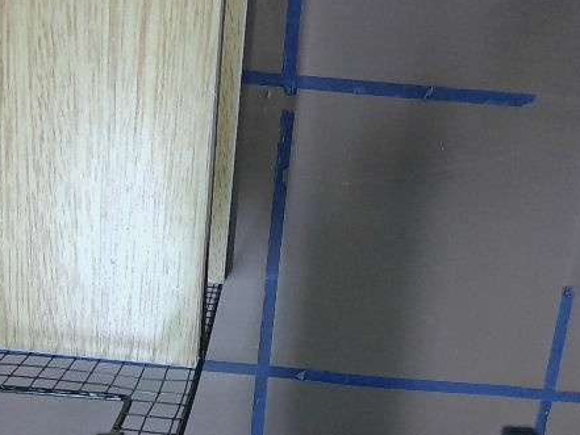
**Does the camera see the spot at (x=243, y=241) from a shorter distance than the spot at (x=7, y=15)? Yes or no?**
No.

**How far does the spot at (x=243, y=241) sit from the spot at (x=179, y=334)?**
My estimate is 128 mm.

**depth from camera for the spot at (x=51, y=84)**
Around 295 mm.

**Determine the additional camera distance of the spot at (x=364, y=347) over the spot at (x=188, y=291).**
142 mm, approximately.

